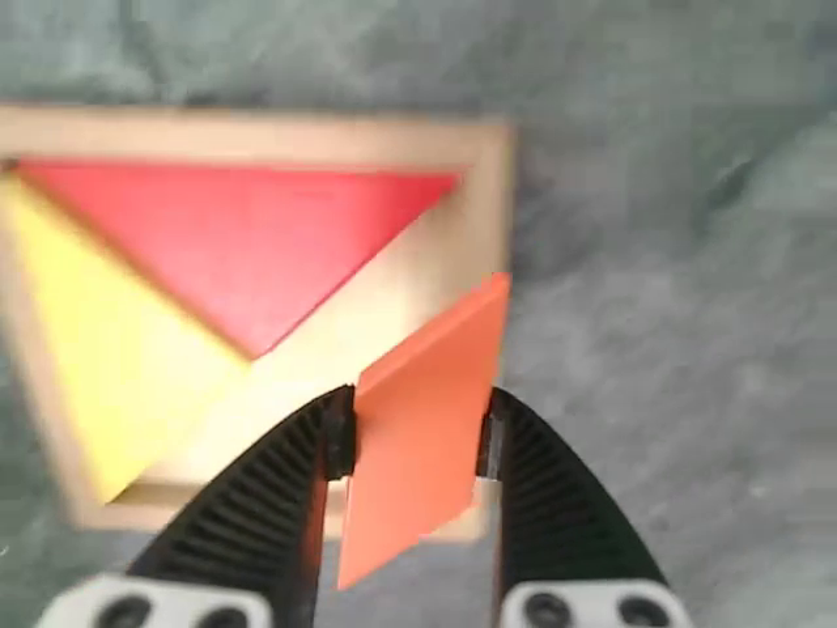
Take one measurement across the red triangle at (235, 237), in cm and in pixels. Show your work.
True span ~ 4.4 cm
Endpoints: (232, 344), (238, 166)
Span in pixels = sqrt((238 - 232)**2 + (344 - 166)**2) = 178 px
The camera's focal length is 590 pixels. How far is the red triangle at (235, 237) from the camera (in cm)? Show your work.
Distance = focal length * true span / span in pixels = 590 * 4.4 / 178 = 14.6 cm
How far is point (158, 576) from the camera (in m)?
0.077
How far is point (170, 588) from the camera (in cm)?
7.4
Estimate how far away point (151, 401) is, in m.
0.157
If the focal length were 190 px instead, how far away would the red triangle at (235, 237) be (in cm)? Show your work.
Distance = focal length * true span / span in pixels = 190 * 4.4 / 178 = 4.7 cm
